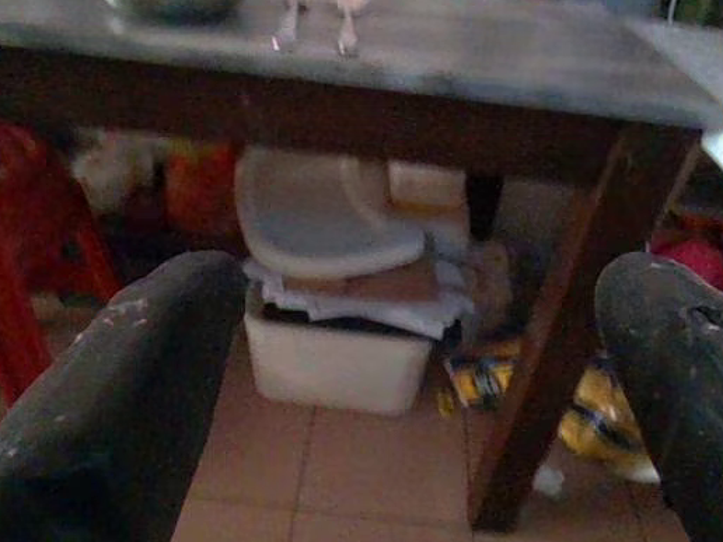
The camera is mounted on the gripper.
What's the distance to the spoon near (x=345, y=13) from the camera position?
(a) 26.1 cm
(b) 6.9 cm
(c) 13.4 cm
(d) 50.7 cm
(d) 50.7 cm
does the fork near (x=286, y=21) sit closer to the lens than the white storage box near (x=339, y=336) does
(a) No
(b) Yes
(b) Yes
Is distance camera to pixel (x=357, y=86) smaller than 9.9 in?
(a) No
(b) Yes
(a) No
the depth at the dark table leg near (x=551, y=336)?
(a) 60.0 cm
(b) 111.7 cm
(a) 60.0 cm
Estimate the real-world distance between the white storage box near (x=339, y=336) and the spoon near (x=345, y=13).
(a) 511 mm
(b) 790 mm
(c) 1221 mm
(a) 511 mm
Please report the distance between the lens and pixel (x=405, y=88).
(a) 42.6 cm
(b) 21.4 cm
(a) 42.6 cm
